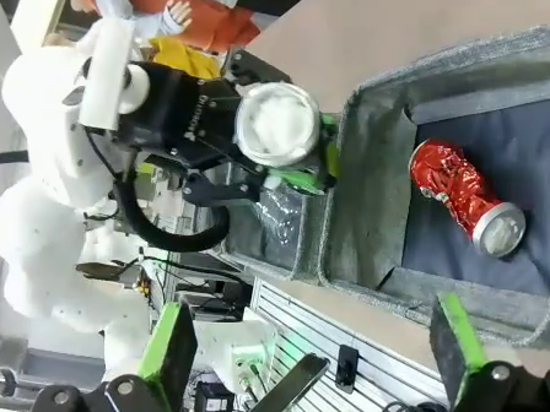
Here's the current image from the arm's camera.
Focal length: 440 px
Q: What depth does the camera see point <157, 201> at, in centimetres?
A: Depth: 298.6 cm.
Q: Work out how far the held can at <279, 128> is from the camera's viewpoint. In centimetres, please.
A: I'd say 27.7 cm.
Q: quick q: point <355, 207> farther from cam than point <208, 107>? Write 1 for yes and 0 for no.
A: 1
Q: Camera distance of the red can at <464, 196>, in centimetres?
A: 35.2 cm.
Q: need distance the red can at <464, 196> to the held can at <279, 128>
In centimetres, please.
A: The distance is about 17.9 cm.
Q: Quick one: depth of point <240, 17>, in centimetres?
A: Maybe 139.4 cm.
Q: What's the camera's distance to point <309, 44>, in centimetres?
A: About 82.0 cm from the camera.
